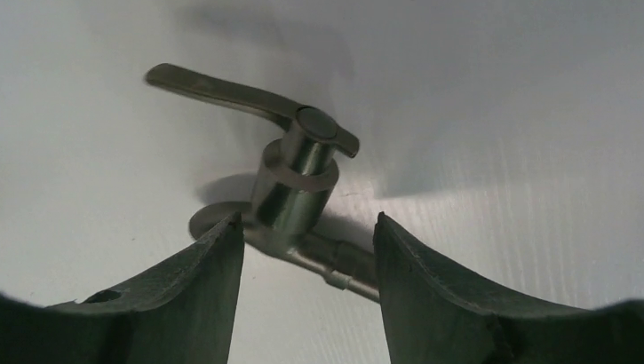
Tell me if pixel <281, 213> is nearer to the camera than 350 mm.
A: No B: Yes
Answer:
B
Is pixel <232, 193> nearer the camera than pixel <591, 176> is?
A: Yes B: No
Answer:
B
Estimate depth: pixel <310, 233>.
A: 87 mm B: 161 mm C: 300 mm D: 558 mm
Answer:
B
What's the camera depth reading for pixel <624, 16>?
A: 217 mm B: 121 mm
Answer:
B
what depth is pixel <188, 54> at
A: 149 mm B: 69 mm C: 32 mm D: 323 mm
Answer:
A
